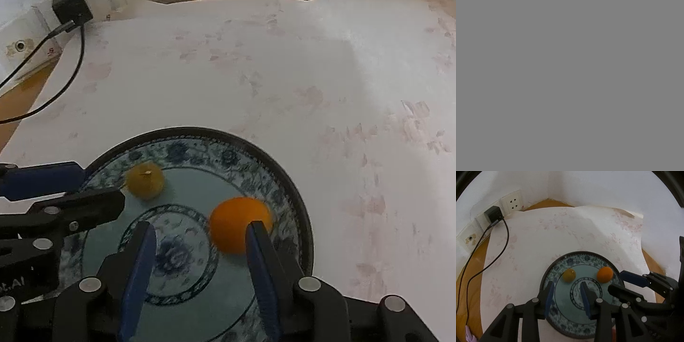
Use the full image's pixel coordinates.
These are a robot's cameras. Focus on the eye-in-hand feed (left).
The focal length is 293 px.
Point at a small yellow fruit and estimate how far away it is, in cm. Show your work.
Position in the image: (144, 182)
Opposite edges: (135, 165), (155, 197)
Span in the image = sqrt((155 - 135)^2 + (197 - 165)^2) = 38 px
Real span: about 2.5 cm
Distance from the camera = focal length * real span / span in the image = 293 * 2.5 / 38 = 19.3 cm
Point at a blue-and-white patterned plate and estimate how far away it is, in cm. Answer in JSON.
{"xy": [201, 132], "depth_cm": 20.6}
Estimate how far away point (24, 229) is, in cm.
9.5
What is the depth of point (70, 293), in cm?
6.9
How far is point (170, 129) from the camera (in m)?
0.211
